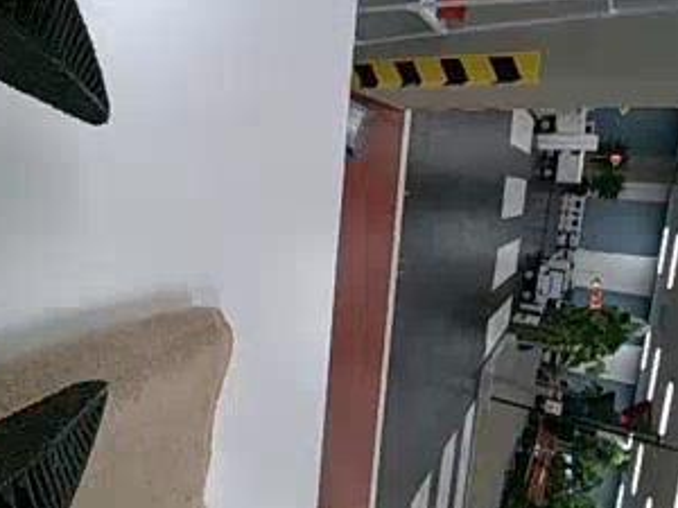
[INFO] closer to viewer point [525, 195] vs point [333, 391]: point [333, 391]
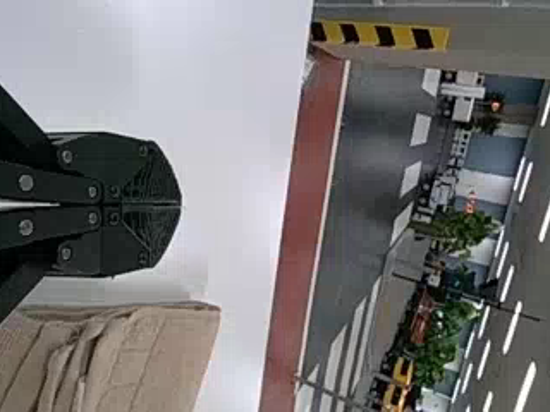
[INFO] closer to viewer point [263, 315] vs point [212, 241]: point [212, 241]
